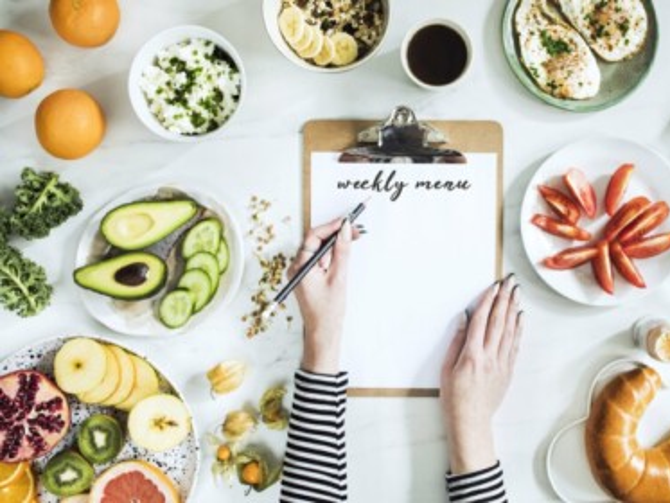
camera to the breakfast plate near (600, 175) distance pls
Give it in feet. Return JSON. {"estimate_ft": 4.3}
distance camera the white bowl near (149, 58)
Give it in feet. Return JSON. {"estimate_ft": 4.2}
Would a ruler show the clipboard near (397, 153) as wider than 1.2 ft? Return JSON. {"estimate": false}
What's the span of the pen near (311, 263) along its longest direction, in feet? Return JSON. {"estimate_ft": 0.6}
